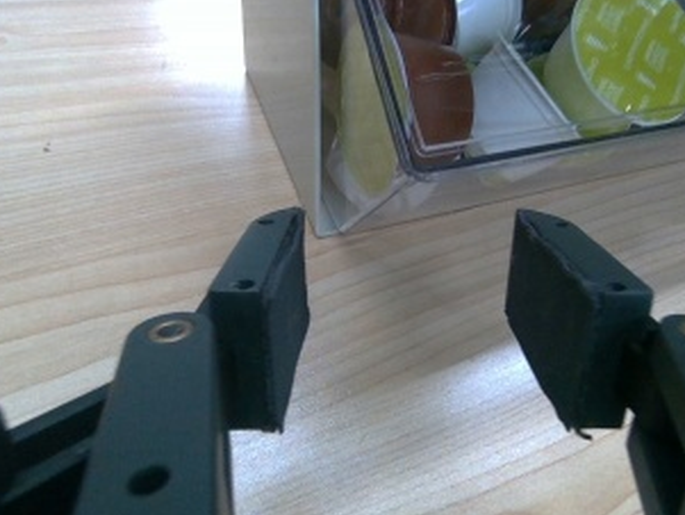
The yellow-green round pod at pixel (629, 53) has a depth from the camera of 15.6 cm.
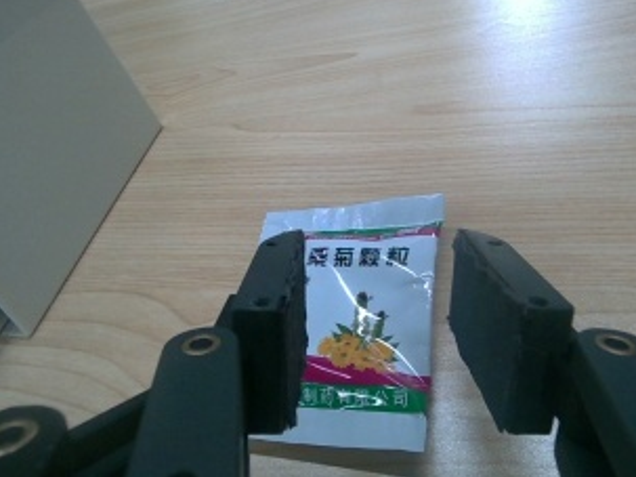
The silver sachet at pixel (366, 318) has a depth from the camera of 13.5 cm.
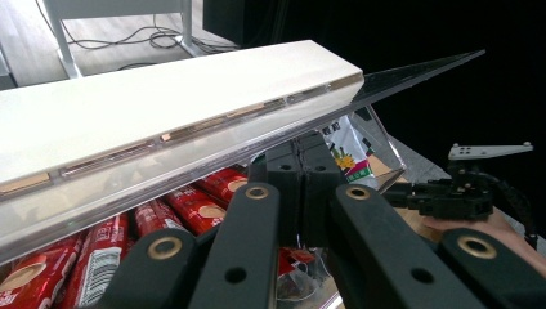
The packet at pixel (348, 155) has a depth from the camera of 22.8 cm.
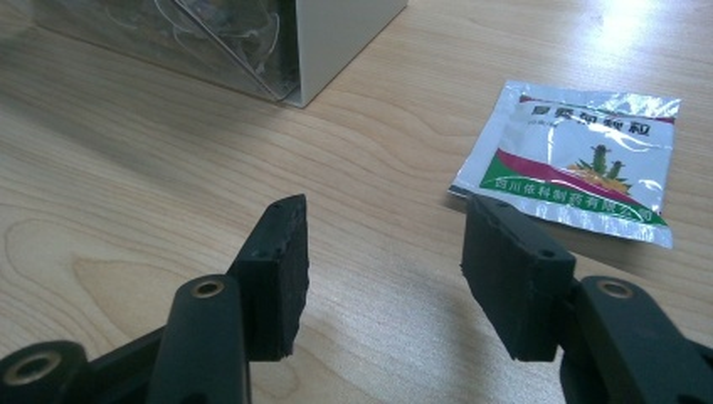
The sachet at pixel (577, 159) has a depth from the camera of 14.2 cm.
